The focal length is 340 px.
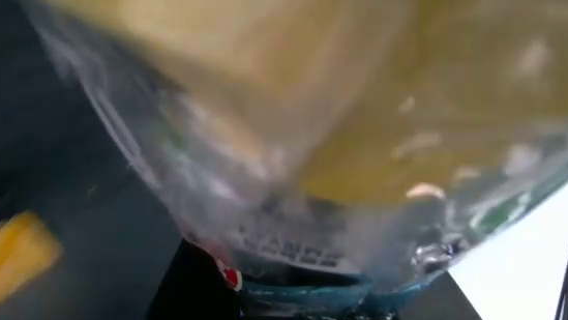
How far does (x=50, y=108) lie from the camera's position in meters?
0.27

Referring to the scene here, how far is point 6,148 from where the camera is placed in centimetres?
26.1

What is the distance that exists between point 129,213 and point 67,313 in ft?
0.36

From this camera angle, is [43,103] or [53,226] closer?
[43,103]

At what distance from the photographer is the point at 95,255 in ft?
1.07

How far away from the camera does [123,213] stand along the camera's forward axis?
14.19 inches

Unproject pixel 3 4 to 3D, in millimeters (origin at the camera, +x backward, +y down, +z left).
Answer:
(-213, -99, 179)

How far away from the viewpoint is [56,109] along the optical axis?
27.8 centimetres

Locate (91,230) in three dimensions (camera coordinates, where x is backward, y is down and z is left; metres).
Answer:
(-0.343, 0.073, 0.201)

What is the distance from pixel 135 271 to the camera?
320 mm

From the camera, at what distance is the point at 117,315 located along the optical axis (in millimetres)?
293

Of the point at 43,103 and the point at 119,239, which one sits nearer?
the point at 43,103

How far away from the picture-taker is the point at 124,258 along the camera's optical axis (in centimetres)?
32.8

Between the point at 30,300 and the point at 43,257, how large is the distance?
3.9 cm

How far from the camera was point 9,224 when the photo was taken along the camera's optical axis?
0.838 feet

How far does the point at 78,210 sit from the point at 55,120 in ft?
0.37

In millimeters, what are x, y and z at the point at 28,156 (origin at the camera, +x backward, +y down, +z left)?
(-280, -3, 218)

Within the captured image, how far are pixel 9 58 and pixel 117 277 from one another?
8.01 inches

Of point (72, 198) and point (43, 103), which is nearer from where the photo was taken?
point (43, 103)

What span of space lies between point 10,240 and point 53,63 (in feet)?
0.48

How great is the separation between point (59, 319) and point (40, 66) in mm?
213
